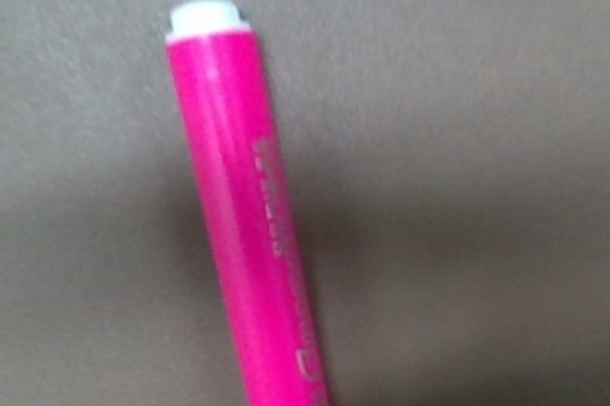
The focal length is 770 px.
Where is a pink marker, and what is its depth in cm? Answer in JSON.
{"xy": [214, 52], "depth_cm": 12.5}
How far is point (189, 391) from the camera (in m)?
0.15
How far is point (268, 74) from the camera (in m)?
0.14
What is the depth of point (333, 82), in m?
0.14
